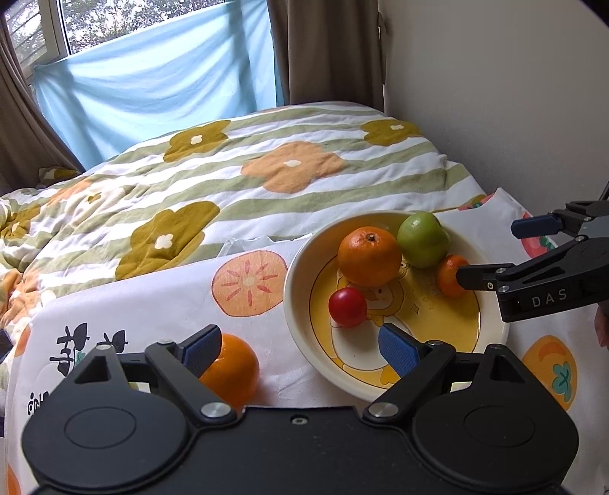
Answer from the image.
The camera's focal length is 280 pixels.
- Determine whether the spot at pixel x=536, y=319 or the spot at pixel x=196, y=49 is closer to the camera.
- the spot at pixel x=536, y=319
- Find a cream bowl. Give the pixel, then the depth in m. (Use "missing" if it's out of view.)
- x=300, y=320, 0.226 m
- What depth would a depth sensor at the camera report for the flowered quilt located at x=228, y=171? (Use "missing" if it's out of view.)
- ~0.790 m
